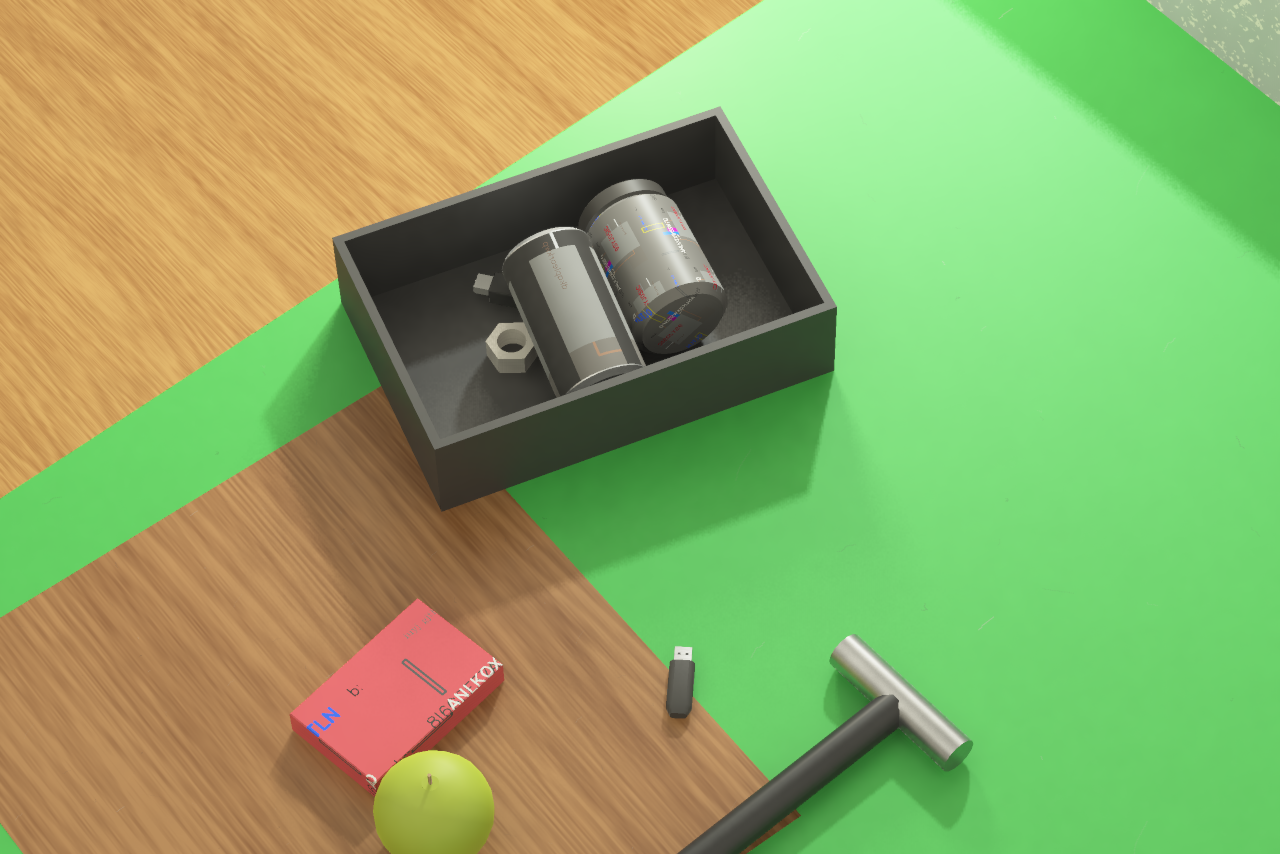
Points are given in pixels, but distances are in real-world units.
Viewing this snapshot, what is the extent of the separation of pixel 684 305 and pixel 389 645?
0.33 m

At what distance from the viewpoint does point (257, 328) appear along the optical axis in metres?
3.52

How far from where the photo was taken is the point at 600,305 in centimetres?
247.1

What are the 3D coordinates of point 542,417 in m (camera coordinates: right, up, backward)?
(-0.067, 0.006, -2.423)

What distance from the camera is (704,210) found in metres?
2.61

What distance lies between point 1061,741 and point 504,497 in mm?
423

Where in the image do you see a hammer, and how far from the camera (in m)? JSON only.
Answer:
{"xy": [841, 748], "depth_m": 2.319}

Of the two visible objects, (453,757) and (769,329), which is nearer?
(453,757)

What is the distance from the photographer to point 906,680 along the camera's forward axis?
235.3 centimetres

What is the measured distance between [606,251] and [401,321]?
16.1 centimetres

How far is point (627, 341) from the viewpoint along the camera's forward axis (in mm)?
2467

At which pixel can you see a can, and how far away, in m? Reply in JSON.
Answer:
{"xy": [570, 310], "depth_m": 2.465}

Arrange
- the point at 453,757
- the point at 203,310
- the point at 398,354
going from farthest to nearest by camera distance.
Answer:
the point at 203,310 > the point at 398,354 > the point at 453,757

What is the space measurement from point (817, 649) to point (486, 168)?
1338 mm

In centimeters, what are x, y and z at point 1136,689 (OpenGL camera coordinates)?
(33.1, -17.5, -237.0)

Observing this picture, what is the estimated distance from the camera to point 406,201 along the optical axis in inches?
142.15

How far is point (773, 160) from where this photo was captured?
8.661 ft

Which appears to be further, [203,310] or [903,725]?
[203,310]

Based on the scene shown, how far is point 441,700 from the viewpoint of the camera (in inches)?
92.46
